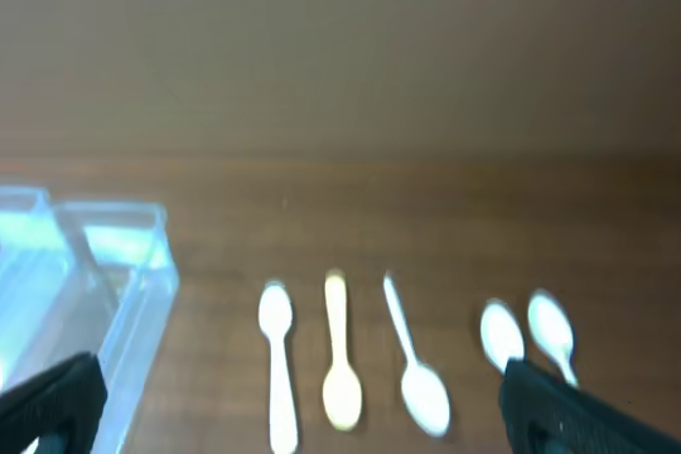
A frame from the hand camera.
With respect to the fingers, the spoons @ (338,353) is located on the right.
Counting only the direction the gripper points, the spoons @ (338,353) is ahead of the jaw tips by 0.235 metres.
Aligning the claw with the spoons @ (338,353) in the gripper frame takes 0.034 metres right and 0.204 metres down.
